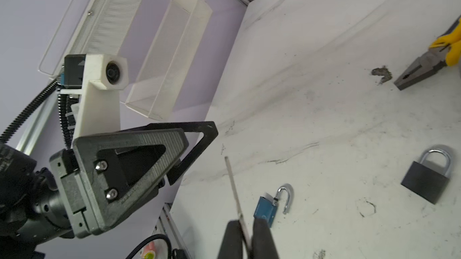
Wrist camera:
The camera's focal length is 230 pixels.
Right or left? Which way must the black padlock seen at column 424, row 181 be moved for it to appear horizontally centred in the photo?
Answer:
Left
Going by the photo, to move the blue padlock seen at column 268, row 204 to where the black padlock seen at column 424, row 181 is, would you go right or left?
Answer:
Right
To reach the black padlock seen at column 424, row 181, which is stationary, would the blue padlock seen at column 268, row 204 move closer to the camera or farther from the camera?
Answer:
Closer
